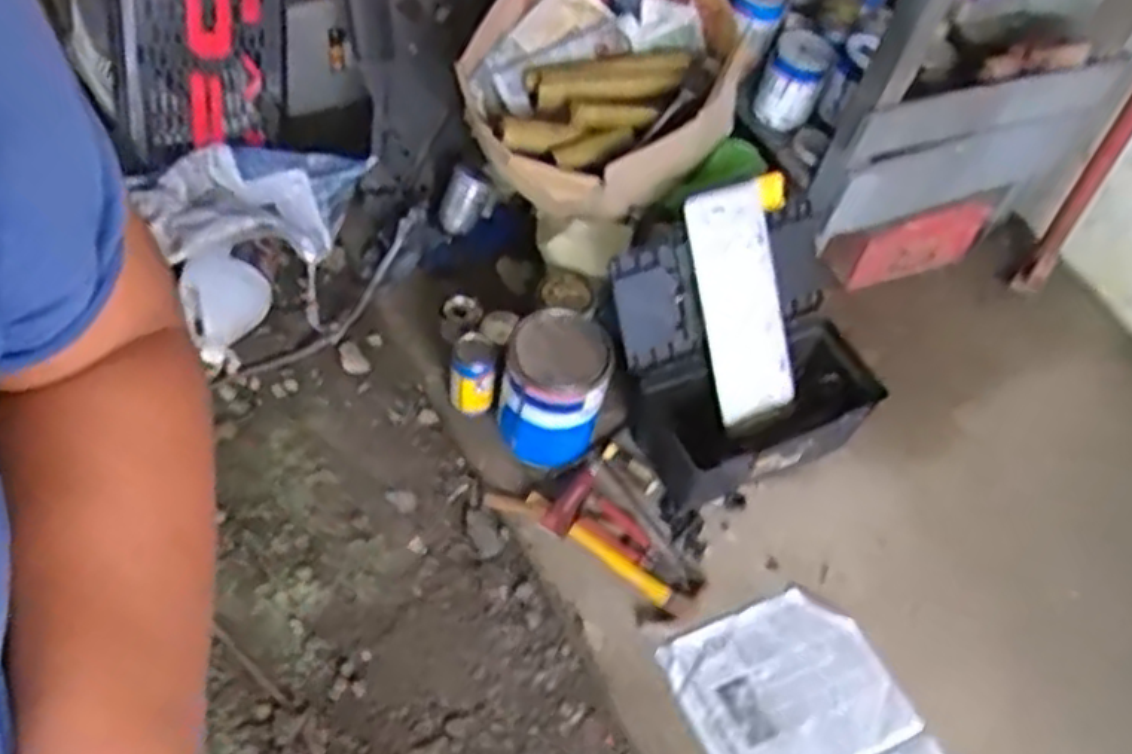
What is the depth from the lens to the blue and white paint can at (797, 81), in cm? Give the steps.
Edges: (815, 32), (769, 132)
True size across the line of sight ≈ 19.5 cm
Size in pixels = √((815 − 769)² + (132 − 32)²) = 110 px
Focal length ≈ 980 px
Depth = focal length × true size ÷ size in pixels = 980 × 19.5 ÷ 110 = 173.7 cm
